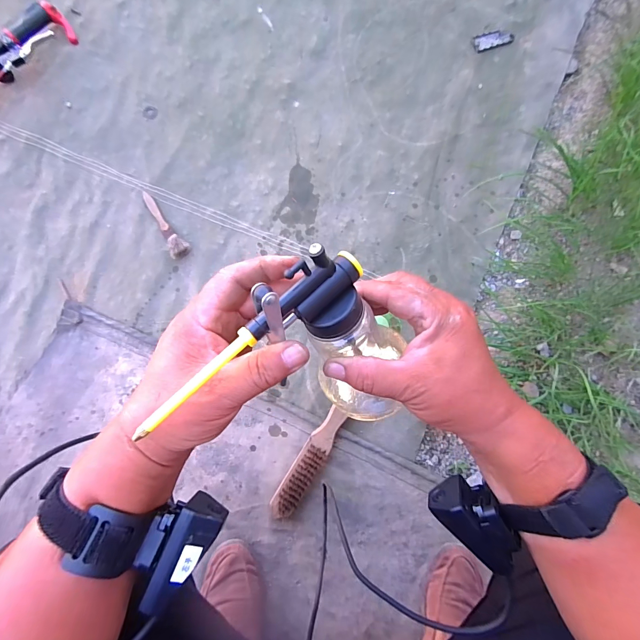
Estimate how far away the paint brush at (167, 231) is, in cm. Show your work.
Edge pixels: (143, 190), (177, 258)
Real span across the view ≈ 15.0 cm
Span in pixels = √((177 - 143)² + (258 - 190)²) = 76 px
Focal length ≈ 350 px
Distance = focal length · real span / span in pixels = 350 · 15.0 / 76 = 69.1 cm
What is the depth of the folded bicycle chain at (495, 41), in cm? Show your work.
Edge pixels: (473, 47), (513, 34)
Real span across the view ≈ 8.8 cm
Span in pixels = √((513 - 473)² + (47 - 34)²) = 42 px
Distance = focal length · real span / span in pixels = 350 · 8.8 / 42 = 73.3 cm
